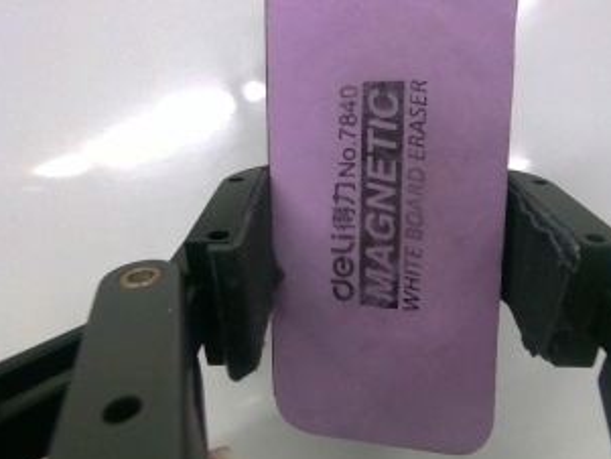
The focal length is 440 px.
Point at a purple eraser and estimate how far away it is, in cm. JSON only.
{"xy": [392, 70], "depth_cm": 9.8}
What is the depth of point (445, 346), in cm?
10.5
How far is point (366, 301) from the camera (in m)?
0.107
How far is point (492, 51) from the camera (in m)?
0.094
